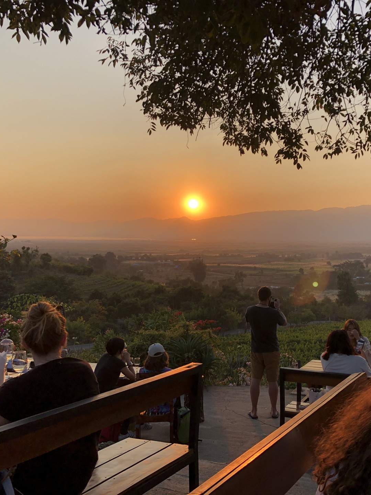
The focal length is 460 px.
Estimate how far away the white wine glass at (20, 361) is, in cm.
371.7
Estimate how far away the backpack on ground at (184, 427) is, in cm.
476.6
